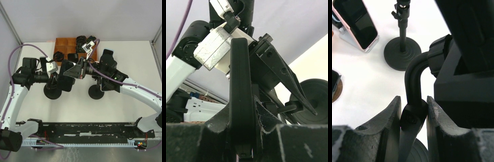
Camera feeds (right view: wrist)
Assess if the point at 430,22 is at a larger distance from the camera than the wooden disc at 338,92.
yes
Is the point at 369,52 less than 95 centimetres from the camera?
yes
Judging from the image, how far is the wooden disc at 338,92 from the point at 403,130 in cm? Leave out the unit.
32.1
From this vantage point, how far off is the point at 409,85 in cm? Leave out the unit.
11.5
